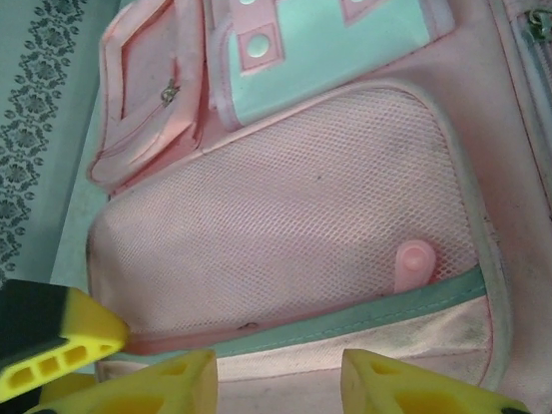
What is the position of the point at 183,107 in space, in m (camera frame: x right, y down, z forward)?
(-0.053, -0.057, 0.227)

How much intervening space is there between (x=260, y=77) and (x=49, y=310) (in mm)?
157

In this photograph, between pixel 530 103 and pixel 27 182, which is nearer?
pixel 530 103

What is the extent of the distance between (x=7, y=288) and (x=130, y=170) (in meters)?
0.10

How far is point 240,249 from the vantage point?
18.4cm

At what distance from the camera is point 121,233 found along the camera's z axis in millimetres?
230

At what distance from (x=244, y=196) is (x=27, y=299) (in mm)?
120

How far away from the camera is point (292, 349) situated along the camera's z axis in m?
0.16

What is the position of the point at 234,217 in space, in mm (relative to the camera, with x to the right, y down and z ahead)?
(-20, 5, 187)

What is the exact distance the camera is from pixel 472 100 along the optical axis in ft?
0.49

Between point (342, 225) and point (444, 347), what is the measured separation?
2.26 inches

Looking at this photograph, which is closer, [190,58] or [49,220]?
[190,58]

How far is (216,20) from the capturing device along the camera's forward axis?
235mm

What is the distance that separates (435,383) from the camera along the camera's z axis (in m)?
0.07

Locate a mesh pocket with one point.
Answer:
(287, 216)

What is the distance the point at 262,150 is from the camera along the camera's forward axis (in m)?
0.19

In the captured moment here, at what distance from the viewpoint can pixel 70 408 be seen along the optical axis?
63 millimetres

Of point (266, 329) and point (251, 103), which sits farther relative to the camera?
point (251, 103)
